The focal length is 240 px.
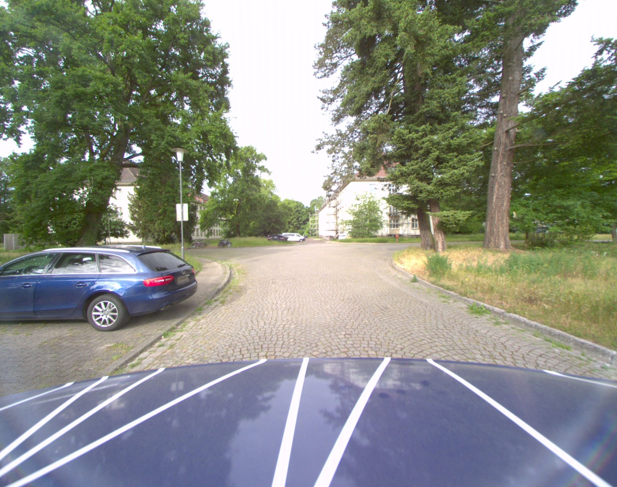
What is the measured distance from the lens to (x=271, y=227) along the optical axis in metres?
67.0

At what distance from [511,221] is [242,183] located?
49.9 meters

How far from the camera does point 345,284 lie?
26.4 ft

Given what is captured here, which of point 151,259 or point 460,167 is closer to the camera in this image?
point 151,259

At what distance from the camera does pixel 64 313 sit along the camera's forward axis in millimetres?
3995

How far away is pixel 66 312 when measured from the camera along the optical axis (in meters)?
3.99

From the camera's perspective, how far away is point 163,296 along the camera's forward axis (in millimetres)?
4343

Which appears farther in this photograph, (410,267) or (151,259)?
(410,267)

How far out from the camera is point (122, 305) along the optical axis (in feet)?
13.2

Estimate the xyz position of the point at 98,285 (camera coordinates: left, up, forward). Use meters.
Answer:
(3.57, -0.71, 4.08)

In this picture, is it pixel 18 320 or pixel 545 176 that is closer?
pixel 18 320

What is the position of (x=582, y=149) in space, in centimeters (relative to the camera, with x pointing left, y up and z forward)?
(-1057, 363, 929)

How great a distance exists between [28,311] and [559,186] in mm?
17897

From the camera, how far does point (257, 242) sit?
35.4 meters

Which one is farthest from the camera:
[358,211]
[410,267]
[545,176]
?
[358,211]

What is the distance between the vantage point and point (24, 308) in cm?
398

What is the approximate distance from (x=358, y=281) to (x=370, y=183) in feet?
136

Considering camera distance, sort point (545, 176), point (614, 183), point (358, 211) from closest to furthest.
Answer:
point (545, 176) → point (614, 183) → point (358, 211)

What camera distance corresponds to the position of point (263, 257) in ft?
59.1

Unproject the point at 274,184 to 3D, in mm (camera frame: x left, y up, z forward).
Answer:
(11442, 19636, 79055)

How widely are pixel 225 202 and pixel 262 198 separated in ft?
25.9

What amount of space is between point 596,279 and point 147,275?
10.4 metres

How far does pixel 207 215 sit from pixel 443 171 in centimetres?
5208
